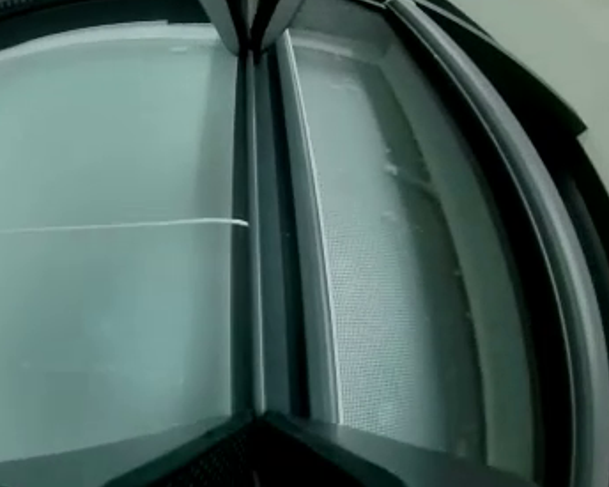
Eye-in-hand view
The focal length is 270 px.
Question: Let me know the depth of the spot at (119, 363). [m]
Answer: I'd estimate 0.128 meters.

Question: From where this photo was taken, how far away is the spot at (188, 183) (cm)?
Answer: Roughly 20.4 centimeters.

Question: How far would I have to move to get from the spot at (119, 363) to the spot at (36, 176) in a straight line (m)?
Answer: Approximately 0.190 meters.

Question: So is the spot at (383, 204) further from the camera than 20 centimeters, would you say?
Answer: yes

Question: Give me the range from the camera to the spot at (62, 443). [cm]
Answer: Roughly 9.7 centimeters.

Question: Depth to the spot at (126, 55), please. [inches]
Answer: 10.8 inches or so.

